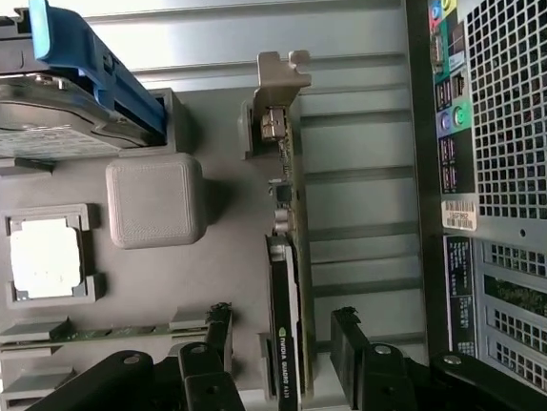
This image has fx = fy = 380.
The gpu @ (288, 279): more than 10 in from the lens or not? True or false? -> false
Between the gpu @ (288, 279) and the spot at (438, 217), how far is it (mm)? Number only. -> 127
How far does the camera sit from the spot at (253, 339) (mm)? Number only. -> 257
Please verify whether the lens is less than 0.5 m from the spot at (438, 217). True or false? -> true
